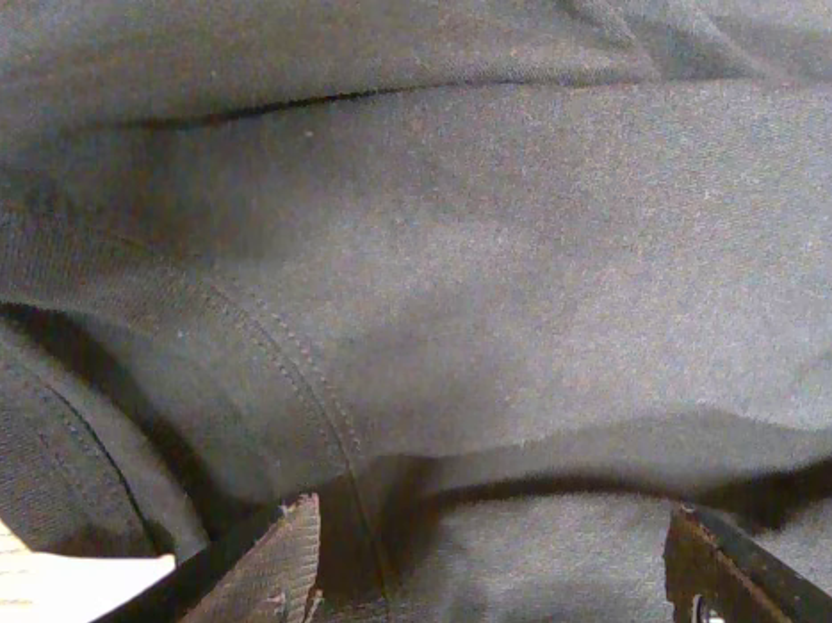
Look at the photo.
Input: How far ahead of the fingertips, along the approach axis, is the dark fabric seen at [492, 267]?
[a] 128mm [b] 78mm
Output: [b]
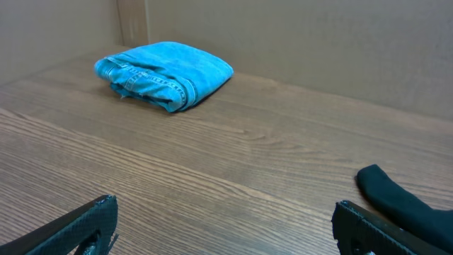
Input: How far ahead of the fingertips, along the approach axis, is the denim seen at [164, 73]?
[a] 358mm [b] 174mm [c] 737mm [d] 85mm
Output: [a]
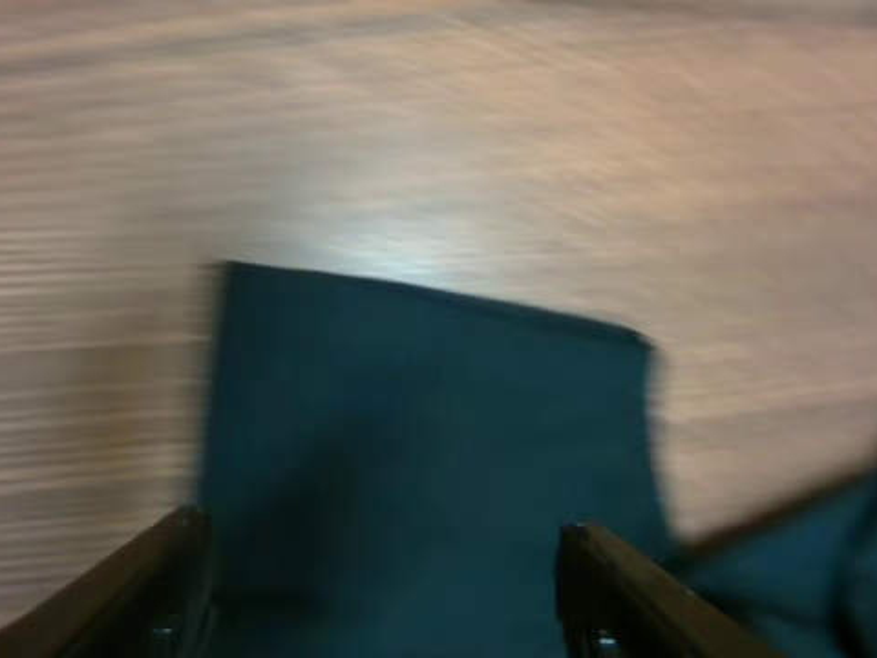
Input: How far ahead of the fingertips, along the approach axis, is the dark fabric seen at [430, 413]?
[a] 411mm [b] 201mm [c] 842mm [d] 98mm
Output: [d]
